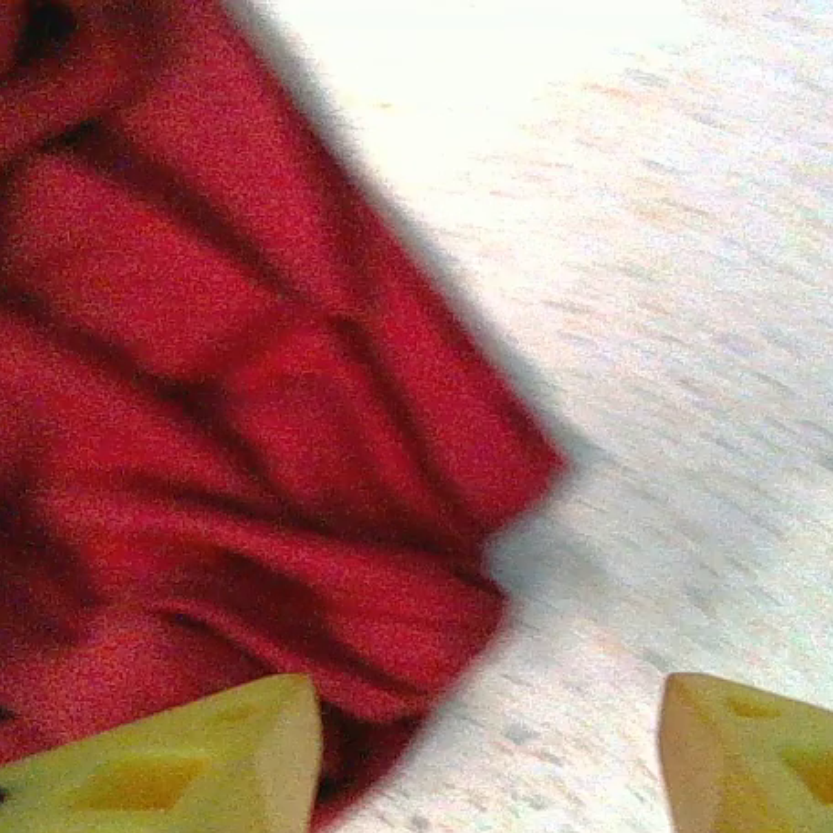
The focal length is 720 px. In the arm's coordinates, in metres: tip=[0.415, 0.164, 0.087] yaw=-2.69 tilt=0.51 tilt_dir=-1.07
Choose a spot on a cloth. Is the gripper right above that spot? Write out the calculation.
Cloth: pixel (209, 452)
Going straight down, the gripper lands at: (493, 632)
Offset right in the image ≈ -0.059 m
Offset up in the image ≈ 0.036 m
Image right, in the arm's axes = (cos(yaw), sin(yaw)) = (cos(-2.69), sin(-2.69)) = (-0.900, -0.436)
Image up, in the arm's axes = (-sin(yaw), cos(yaw)) = (0.436, -0.900)
Move = offset right × image right + offset up × image up = -0.059 × (-0.900, -0.436) + 0.036 × (0.436, -0.900) = (0.069, -0.007) m
Target = tip + move = (0.415, 0.164) + (0.069, -0.007) = (0.484, 0.157) m
Length of the move = √(0.069² + (-0.007)²) = 0.069 m
Lined up (within 0.02 m)? 0.069 ≥ 0.02, so no
